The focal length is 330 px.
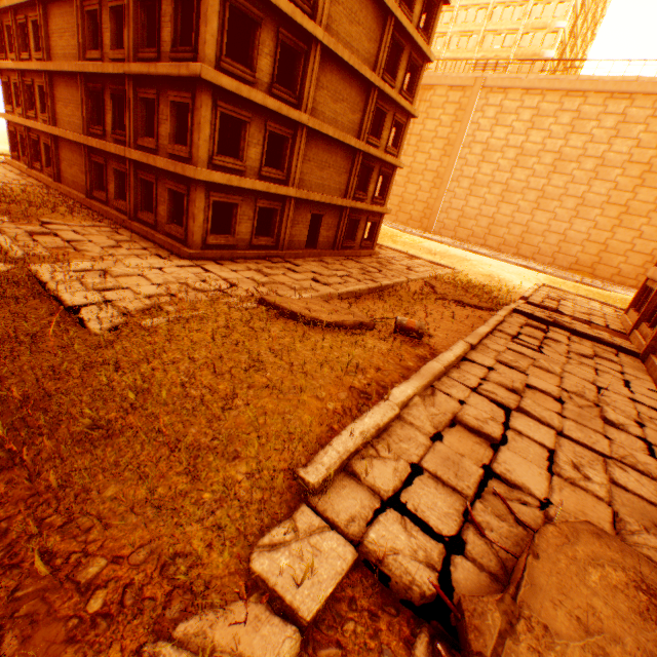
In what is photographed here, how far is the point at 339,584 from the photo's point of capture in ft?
10.7

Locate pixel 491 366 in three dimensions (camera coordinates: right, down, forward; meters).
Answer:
(4.32, 1.02, 8.73)

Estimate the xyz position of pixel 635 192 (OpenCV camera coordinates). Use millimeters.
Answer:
(31354, -13871, 33500)

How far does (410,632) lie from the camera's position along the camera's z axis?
3.06 metres

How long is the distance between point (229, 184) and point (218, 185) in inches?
18.8

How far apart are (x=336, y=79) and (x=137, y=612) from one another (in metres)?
19.4

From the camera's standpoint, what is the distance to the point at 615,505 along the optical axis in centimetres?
505

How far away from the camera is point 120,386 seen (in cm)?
557

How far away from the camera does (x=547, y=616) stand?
9.21ft

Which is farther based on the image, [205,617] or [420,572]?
[420,572]

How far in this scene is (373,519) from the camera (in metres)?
3.89

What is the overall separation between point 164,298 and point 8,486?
20.1 ft

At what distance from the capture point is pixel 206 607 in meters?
2.91

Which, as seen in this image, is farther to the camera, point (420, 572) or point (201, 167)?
point (201, 167)

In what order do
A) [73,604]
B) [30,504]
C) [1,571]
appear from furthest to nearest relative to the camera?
[30,504] > [1,571] > [73,604]

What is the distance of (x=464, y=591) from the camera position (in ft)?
11.1

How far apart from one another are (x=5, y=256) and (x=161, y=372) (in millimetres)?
8125

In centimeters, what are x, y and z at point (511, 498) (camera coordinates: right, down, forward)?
(262, 243, 470)

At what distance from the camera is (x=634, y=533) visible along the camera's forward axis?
451 centimetres

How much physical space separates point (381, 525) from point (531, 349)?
966 cm

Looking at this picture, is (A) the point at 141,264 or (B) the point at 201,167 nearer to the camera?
(A) the point at 141,264

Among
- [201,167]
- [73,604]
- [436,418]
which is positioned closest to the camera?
[73,604]

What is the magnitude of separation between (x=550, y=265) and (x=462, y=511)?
43436 millimetres
